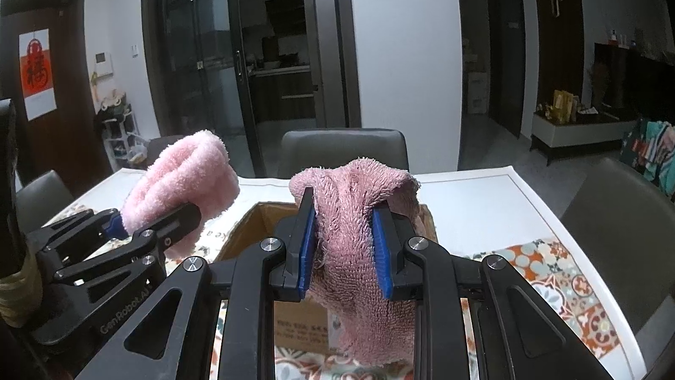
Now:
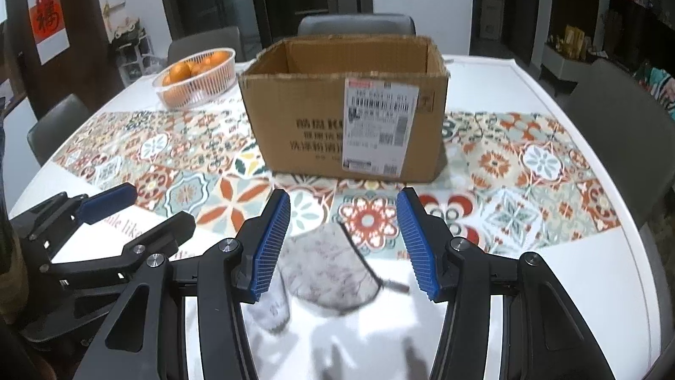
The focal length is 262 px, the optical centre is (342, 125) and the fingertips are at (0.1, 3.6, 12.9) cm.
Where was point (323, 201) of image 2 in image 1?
[310, 377]
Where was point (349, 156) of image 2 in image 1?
[336, 345]
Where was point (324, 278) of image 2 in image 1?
out of view
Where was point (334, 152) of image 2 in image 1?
[319, 343]
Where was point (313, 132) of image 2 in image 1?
[296, 330]
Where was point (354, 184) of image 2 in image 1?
[342, 360]
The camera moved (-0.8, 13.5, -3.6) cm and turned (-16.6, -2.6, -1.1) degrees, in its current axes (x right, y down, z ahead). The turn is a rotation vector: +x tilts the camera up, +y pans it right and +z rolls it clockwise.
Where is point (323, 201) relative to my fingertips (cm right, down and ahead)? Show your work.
Match in image 1: (310, 377)
Lens distortion: too large to triangulate
Depth by eye ≈ 31.3 cm
Right of the camera ≈ -2.4 cm
Down from the camera ≈ 9.3 cm
Offset = (right, down, depth) − fingertips = (-2.4, 9.3, 31.3) − (0.1, 3.6, 12.9) = (-2.5, 5.7, 18.4) cm
Between the fingers? no
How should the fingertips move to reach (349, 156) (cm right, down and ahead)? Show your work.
Match in image 1: (336, 345)
Lens distortion: too large to triangulate
Depth by eye ≈ 30.8 cm
Right of the camera = (x − centre x) × depth / focal length = (349 − 342) × 30.8 / 262 = 0.8 cm
Down from the camera = (y − centre y) × depth / focal length = (156 − 125) × 30.8 / 262 = 3.6 cm
Offset = (right, down, depth) − fingertips = (0.8, 3.6, 30.8) − (0.1, 3.6, 12.9) = (0.7, 0.0, 17.9) cm
Between the fingers? no
